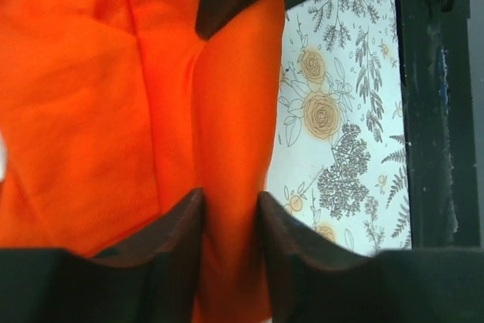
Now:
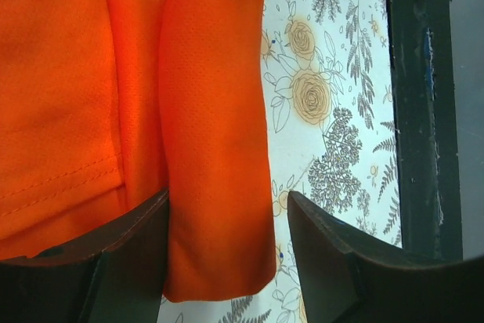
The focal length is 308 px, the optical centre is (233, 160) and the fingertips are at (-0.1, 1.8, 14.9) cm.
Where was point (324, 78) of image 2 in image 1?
[334, 99]
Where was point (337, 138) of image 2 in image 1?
[346, 150]
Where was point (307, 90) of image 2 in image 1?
[317, 110]
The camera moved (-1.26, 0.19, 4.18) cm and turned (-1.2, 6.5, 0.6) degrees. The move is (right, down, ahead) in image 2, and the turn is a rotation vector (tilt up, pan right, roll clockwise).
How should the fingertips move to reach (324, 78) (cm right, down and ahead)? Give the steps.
In image 1: (334, 99)
Lens distortion: small
Corrected for the turn = (334, 99) rotated by (1.2, -6.5, -0.6) degrees = (296, 93)
Shift in x = 296 - 324 = -28 px
Pixels from centre = 296 - 233 = 63 px
Depth = (focal length · move right - pixels from centre · move ahead) / shift = (308 · (-1.26) - 63 · 4.18) / (-28) = (-388.08 - 263.34) / (-28) = -651.42 / (-28) = 23.3 cm
Right of the camera = (x - centre x) · depth / focal length = (324 - 233) · 23.3 / 308 = 6.9 cm
Down from the camera = (y - centre y) · depth / focal length = (78 - 160) · 23.3 / 308 = -6.2 cm
Offset = (right, down, depth) - fingertips = (6.9, -6.2, 23.3) - (-0.1, 1.8, 14.9) = (7.0, -8.0, 8.4) cm
Between the fingers? no
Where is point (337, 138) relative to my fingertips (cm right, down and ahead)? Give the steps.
In image 1: (346, 150)
Lens distortion: small
Corrected for the turn = (346, 150) rotated by (1.2, -6.5, -0.6) degrees = (308, 143)
Shift in x = 308 - 337 = -29 px
Pixels from centre = 308 - 233 = 75 px
Depth = (focal length · move right - pixels from centre · move ahead) / shift = (308 · (-1.26) - 75 · 4.18) / (-29) = (-388.08 - 313.5) / (-29) = -701.58 / (-29) = 24.2 cm
Right of the camera = (x - centre x) · depth / focal length = (337 - 233) · 24.2 / 308 = 8.2 cm
Down from the camera = (y - centre y) · depth / focal length = (138 - 160) · 24.2 / 308 = -1.7 cm
Offset = (right, down, depth) - fingertips = (8.2, -1.7, 24.2) - (-0.1, 1.8, 14.9) = (8.3, -3.5, 9.3) cm
Between the fingers? no
